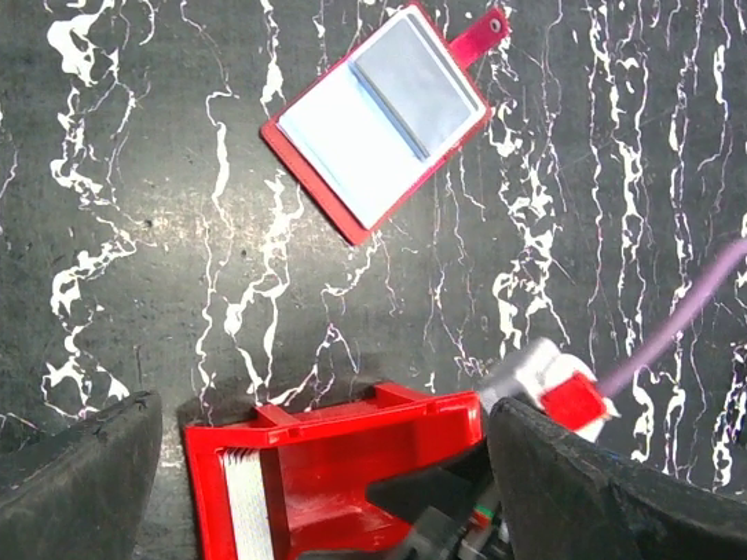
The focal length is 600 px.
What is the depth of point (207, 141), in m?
0.39
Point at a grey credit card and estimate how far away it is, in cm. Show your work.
Pixel: (409, 74)
Edge pixels: (380, 34), (455, 132)
Size in pixels = sqrt((455 - 380)^2 + (132 - 34)^2) = 123 px
True size ≈ 8.8 cm
Distance = focal length * true size / size in pixels = 600 * 8.8 / 123 = 42.9 cm
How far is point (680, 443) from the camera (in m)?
0.56
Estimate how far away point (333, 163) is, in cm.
41.2
